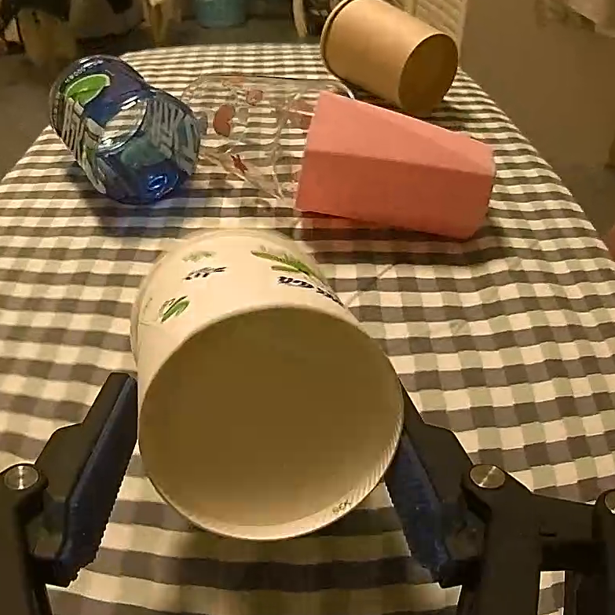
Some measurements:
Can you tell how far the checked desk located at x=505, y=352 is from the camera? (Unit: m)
0.189 m
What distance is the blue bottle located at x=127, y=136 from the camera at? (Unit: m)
0.242 m
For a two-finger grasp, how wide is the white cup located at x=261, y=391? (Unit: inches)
1.9 in
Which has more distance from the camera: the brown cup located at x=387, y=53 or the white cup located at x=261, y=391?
the brown cup
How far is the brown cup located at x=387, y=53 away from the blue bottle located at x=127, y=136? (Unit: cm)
21.4 cm
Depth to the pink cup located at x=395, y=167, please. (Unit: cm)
22.0 cm
